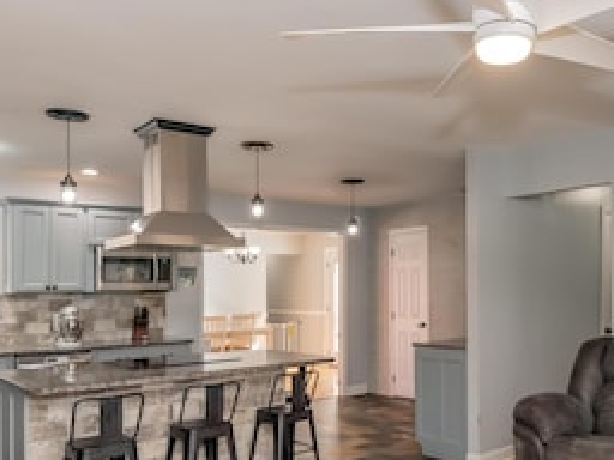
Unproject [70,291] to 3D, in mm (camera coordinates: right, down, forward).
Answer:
(-2132, 618, 6441)

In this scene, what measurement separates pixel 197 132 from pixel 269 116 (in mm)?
619

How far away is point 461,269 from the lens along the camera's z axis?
7.21m

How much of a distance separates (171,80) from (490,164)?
8.55ft

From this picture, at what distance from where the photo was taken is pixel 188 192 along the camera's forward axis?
4.58 m

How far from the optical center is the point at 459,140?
4.89 metres

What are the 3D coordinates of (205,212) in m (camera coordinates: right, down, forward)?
(-0.65, -0.09, 4.63)

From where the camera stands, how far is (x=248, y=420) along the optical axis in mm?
4408

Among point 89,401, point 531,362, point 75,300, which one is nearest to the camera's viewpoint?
point 89,401

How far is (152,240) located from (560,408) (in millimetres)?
2740

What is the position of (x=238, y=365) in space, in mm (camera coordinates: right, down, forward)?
(-424, 909, 4324)

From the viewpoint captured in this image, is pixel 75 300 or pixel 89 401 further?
pixel 75 300

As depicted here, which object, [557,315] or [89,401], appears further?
[557,315]

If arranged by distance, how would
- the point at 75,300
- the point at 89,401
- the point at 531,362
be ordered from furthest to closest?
the point at 75,300, the point at 531,362, the point at 89,401

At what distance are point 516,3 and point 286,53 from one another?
1559mm

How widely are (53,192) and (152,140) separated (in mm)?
2546

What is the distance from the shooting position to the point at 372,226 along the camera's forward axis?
28.0 ft

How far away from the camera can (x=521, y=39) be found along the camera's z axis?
185cm

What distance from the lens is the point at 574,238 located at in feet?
18.8

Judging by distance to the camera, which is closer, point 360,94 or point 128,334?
point 360,94

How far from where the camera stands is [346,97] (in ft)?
12.7

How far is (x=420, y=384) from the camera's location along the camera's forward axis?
5404mm

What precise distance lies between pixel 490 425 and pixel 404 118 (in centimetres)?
247
